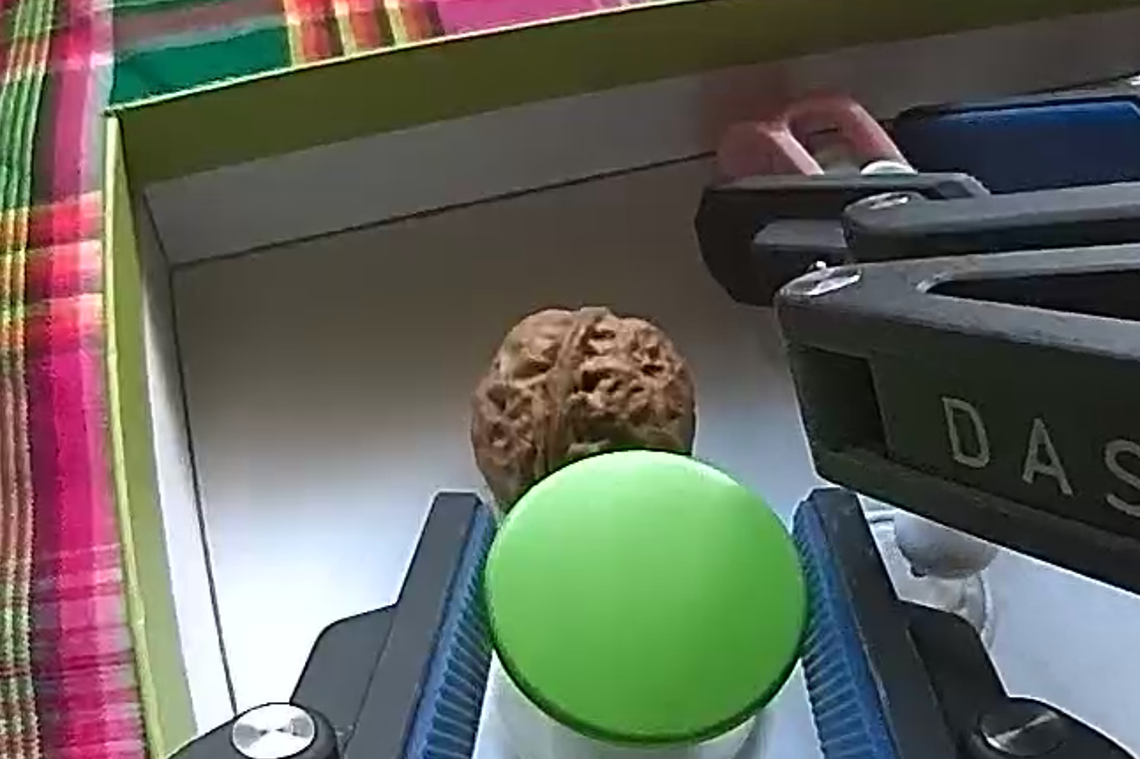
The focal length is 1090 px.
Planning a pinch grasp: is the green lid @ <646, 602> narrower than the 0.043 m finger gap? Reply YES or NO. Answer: YES
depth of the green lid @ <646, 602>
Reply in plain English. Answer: Close to 0.103 m.
